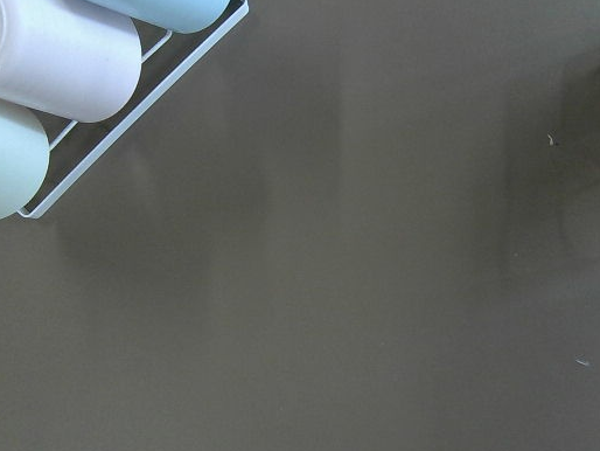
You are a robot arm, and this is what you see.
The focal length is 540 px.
Point (557, 408) is at a depth of 0.391 metres.
The z-distance from the camera to point (26, 427) is 0.394 metres.
The distance from the camera to point (599, 292) is 0.395 metres.
Relative to the camera, point (472, 303) sits at a depth of 0.395 metres.
Point (322, 1) has a depth from the camera of 0.406 metres.
